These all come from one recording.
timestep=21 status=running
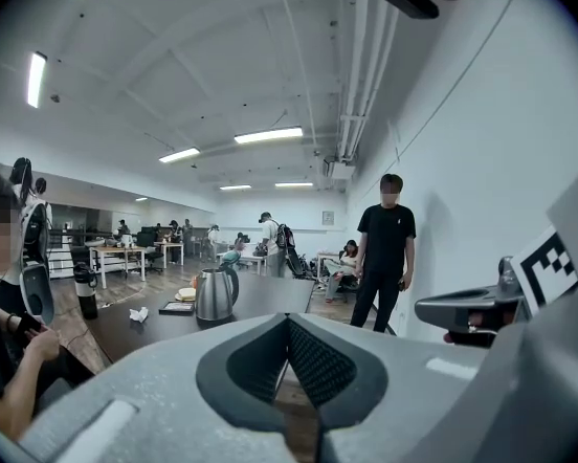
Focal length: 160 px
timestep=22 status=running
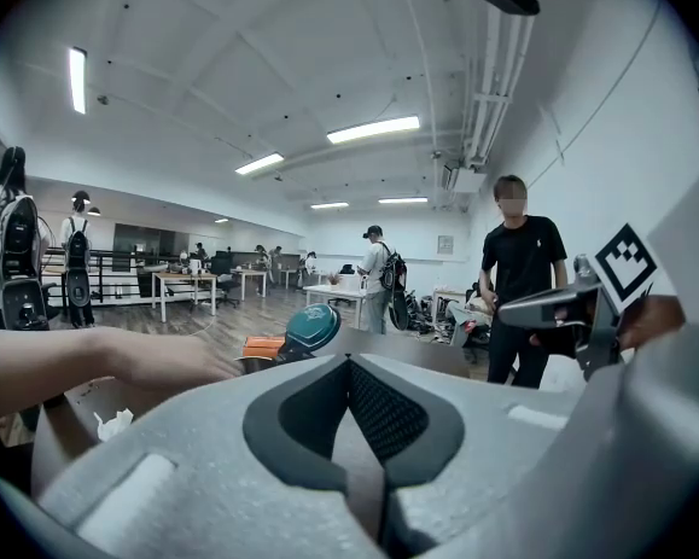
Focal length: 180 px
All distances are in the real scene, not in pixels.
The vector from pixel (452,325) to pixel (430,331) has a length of 0.40 meters.
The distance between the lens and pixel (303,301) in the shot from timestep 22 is 4.49 meters.
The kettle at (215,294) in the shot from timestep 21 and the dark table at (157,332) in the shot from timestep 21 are 0.24 meters apart.
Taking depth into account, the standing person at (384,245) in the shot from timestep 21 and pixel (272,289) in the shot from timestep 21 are 0.92 meters apart.
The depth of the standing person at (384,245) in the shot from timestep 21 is 1.13 meters.
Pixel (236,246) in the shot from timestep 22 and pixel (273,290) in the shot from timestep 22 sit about 1.65 meters from each other.
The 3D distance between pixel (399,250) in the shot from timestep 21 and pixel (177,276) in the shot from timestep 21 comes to 4.41 meters.
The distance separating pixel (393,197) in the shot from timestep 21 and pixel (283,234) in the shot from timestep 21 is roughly 2.06 meters.
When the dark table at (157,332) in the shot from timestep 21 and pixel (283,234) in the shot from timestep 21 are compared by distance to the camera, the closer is the dark table at (157,332) in the shot from timestep 21.
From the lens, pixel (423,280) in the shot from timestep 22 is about 4.84 meters away.
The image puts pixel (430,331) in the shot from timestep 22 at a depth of 3.04 meters.
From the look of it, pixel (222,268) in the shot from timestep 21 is 0.59 meters from the camera.
